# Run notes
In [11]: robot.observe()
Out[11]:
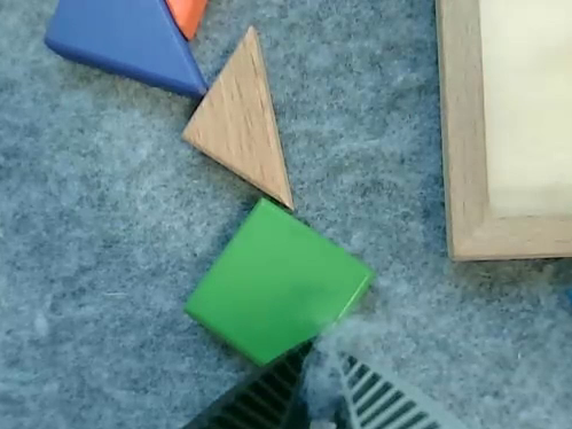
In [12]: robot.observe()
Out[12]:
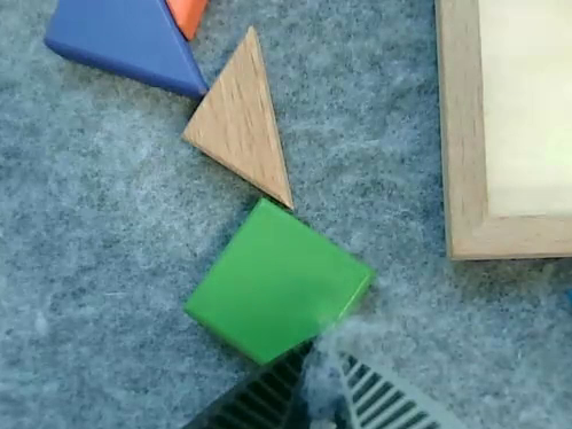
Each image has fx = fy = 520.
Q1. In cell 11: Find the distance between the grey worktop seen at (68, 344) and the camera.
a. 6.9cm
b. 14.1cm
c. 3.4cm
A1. b. 14.1cm

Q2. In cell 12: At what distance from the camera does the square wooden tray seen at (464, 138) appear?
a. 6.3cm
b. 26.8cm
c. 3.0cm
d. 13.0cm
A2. d. 13.0cm

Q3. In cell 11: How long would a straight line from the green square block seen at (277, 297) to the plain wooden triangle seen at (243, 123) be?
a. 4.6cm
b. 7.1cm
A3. a. 4.6cm

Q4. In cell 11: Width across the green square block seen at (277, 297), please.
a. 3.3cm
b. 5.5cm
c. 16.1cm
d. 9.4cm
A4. a. 3.3cm

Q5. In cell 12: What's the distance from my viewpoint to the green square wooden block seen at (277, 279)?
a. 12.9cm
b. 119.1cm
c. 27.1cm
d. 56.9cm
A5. a. 12.9cm

